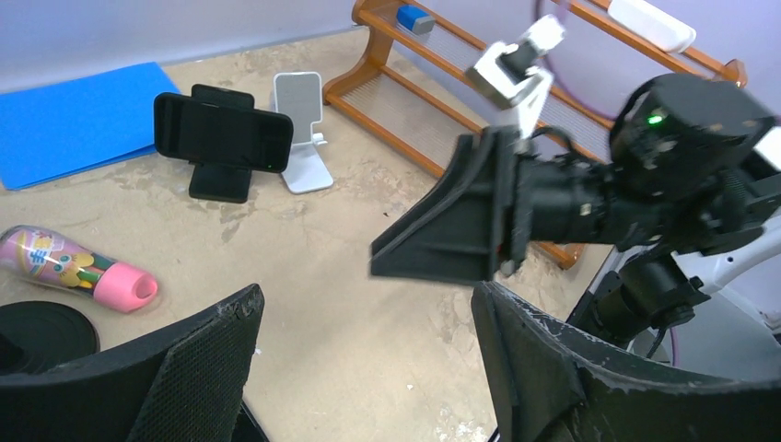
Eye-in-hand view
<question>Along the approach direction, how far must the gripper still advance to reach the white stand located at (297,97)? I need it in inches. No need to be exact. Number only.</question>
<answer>15</answer>
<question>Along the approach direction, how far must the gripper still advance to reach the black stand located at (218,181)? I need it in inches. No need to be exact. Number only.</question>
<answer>12</answer>
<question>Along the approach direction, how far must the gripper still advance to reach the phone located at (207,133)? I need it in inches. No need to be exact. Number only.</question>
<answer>12</answer>
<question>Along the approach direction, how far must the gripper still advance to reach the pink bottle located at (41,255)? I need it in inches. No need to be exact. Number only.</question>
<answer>5</answer>
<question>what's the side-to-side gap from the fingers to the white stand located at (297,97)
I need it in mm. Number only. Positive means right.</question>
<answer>-122</answer>
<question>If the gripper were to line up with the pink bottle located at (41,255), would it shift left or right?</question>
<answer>left</answer>
